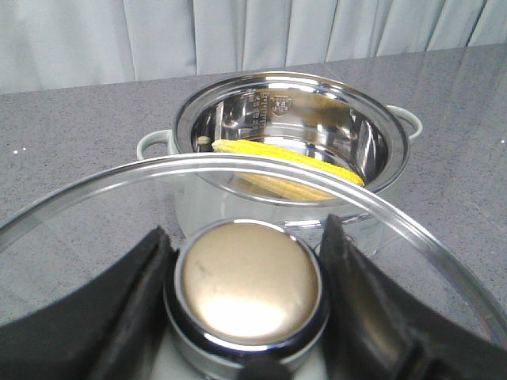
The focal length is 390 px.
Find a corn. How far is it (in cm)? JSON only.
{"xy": [249, 146], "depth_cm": 44.2}
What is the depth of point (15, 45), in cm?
62.7
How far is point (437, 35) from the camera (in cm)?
89.3
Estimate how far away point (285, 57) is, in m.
0.811
